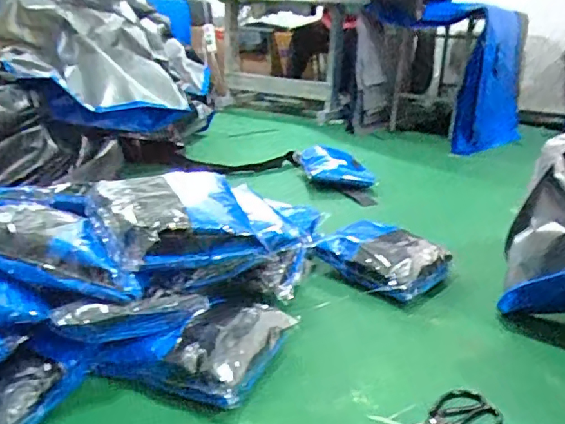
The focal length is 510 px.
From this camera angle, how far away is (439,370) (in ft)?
3.238

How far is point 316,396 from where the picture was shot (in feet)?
2.865

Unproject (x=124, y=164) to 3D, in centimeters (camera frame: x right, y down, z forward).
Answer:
(-57.9, -17.3, 189.8)

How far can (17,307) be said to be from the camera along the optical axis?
31.41 inches

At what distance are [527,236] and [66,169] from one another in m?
1.311

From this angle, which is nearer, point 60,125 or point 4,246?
point 4,246

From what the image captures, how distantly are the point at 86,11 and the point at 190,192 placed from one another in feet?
3.421

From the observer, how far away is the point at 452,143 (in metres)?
2.700

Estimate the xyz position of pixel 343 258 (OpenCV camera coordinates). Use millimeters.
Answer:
(150, 115, 1261)

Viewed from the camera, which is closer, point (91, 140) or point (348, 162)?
point (91, 140)

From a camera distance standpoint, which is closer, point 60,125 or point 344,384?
point 344,384

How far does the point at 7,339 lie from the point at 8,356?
3.5 centimetres

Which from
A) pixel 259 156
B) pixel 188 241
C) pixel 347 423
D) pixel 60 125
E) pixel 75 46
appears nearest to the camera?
pixel 347 423

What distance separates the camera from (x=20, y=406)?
763mm

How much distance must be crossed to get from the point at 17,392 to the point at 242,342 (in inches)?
13.64

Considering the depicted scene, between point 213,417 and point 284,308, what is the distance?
0.295 meters

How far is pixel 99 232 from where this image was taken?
0.900 meters

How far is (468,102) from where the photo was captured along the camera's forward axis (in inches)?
108.48

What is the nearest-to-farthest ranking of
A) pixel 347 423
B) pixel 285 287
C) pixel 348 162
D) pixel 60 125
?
pixel 347 423 < pixel 285 287 < pixel 60 125 < pixel 348 162

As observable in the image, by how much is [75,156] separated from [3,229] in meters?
0.809

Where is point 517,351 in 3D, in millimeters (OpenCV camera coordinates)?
(478, 284, 1027)

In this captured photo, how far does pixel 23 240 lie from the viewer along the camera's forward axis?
852mm

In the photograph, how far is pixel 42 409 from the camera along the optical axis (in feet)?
2.574
